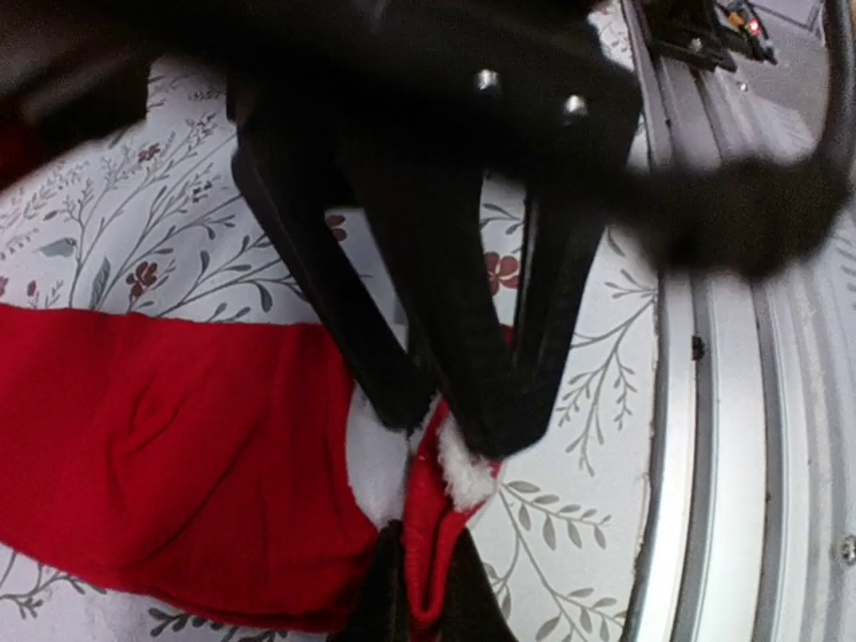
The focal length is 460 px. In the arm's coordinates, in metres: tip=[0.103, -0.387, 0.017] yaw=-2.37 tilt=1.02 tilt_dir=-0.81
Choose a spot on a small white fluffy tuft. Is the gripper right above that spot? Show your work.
Small white fluffy tuft: at (471, 482)
Where the gripper would land: (425, 545)
Offset right in the picture ≈ 0.008 m
Offset up in the picture ≈ 0.011 m
Picture right, in the arm's axes = (cos(yaw), sin(yaw)) = (cos(-2.37), sin(-2.37)) = (-0.717, -0.697)
Picture up, in the arm's axes = (-sin(yaw), cos(yaw)) = (0.697, -0.717)
Move = offset right × picture right + offset up × picture up = 0.008 × (-0.717, -0.697) + 0.011 × (0.697, -0.717) = (0.002, -0.013) m
Goal = tip + move = (0.103, -0.387) + (0.002, -0.013) = (0.105, -0.400) m
Length of the move = √(0.002² + (-0.013)²) = 0.013 m
Lined up (within 0.02 m)? 0.013 < 0.02, so yes
